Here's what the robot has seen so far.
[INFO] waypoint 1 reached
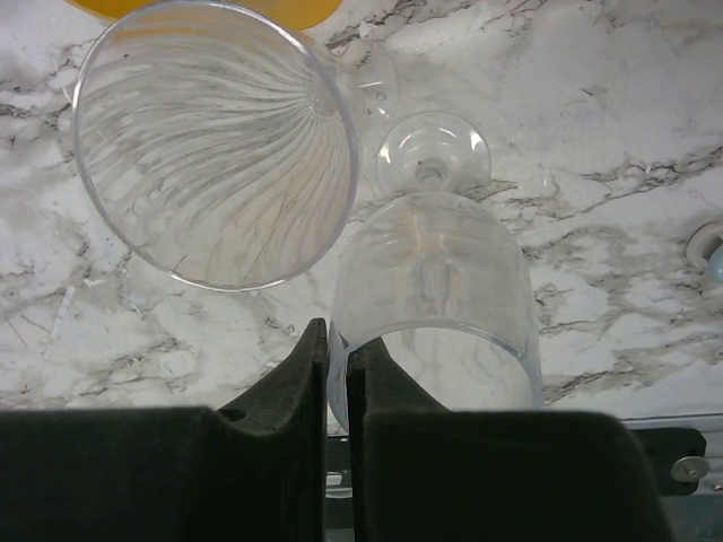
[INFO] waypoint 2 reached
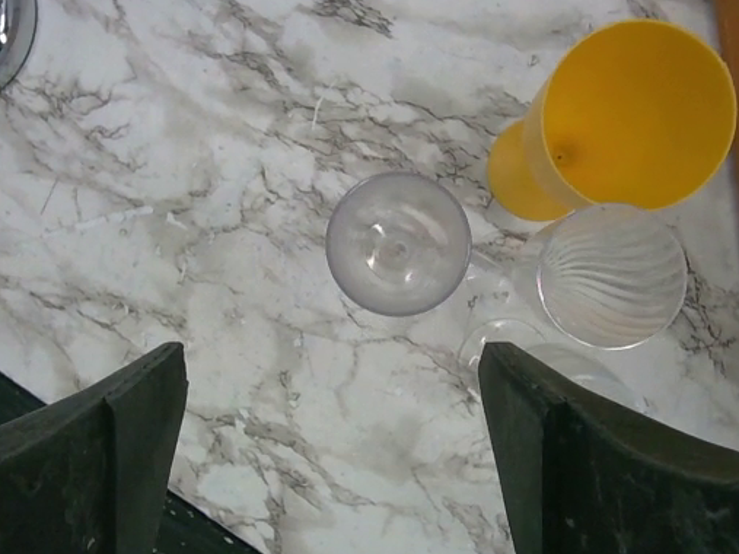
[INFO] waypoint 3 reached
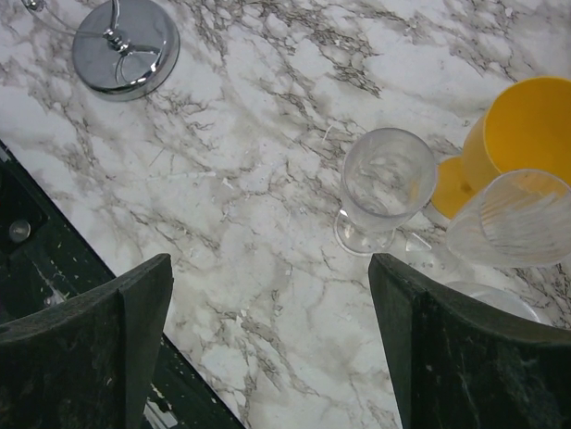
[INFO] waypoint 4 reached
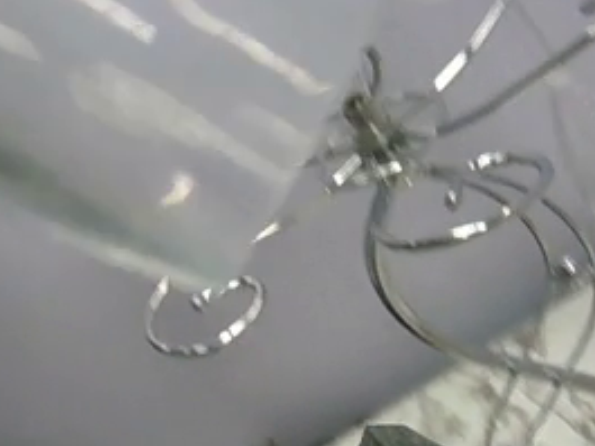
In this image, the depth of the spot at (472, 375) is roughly 72.1 cm.
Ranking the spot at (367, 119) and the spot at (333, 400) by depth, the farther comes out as the spot at (333, 400).
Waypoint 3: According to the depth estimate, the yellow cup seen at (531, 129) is 27.2 cm from the camera.
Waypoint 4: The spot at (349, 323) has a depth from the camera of 75.5 cm.
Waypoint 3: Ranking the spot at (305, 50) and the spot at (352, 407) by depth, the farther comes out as the spot at (305, 50).
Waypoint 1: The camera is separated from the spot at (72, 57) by 27.0 cm.
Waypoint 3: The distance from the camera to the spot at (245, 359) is 40.1 cm.
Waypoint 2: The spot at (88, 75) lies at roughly 42.5 cm from the camera.
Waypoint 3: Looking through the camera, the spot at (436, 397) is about 8.6 cm away.
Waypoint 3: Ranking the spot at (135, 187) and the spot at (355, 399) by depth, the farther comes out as the spot at (135, 187).
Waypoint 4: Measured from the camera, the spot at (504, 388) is 66.4 cm away.
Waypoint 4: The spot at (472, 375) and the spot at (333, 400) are 12.7 cm apart.
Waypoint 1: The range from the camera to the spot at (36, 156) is 30.1 cm.
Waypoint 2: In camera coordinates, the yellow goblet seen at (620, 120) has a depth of 29.5 cm.
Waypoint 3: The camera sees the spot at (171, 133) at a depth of 46.2 cm.
